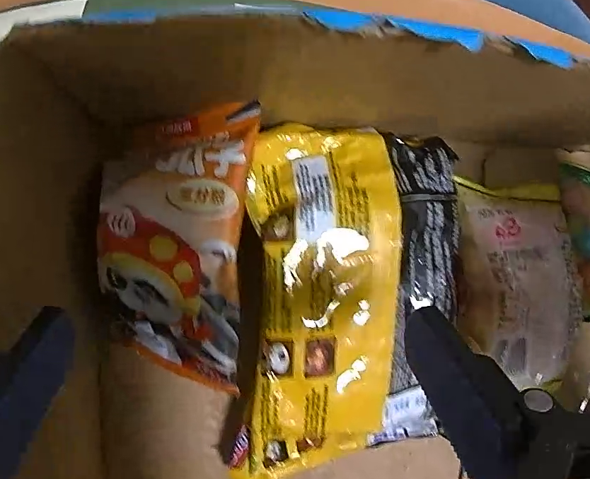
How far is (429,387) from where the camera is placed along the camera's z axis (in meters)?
0.099

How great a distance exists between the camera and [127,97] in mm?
136

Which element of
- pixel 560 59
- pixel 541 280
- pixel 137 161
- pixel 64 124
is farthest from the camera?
pixel 541 280

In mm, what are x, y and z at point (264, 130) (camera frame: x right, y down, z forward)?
(-12, -44, 174)

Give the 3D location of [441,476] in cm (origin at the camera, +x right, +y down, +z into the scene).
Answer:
(8.7, 13.6, 21.3)

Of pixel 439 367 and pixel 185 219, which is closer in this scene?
pixel 439 367

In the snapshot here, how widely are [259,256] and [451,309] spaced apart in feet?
0.287

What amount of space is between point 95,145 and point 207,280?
75mm

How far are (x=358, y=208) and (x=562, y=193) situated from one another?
0.430 ft

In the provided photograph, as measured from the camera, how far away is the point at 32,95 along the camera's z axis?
10.9 centimetres

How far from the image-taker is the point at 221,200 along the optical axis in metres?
0.145

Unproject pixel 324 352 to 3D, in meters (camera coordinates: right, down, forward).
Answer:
(0.012, 0.044, 0.165)

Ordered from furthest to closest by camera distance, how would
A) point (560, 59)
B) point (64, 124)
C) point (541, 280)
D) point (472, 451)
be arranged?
point (541, 280), point (64, 124), point (560, 59), point (472, 451)

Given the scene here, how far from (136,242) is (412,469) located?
18.7 centimetres

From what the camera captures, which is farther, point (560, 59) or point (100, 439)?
point (100, 439)

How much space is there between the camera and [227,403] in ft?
0.633

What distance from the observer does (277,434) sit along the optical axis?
0.562 ft

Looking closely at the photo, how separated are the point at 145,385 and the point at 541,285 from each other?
0.188 m

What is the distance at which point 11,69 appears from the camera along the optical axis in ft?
0.307

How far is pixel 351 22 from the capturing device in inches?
3.74

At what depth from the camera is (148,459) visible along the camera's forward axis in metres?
0.187

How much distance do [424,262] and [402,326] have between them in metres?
0.027

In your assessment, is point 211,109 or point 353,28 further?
point 211,109
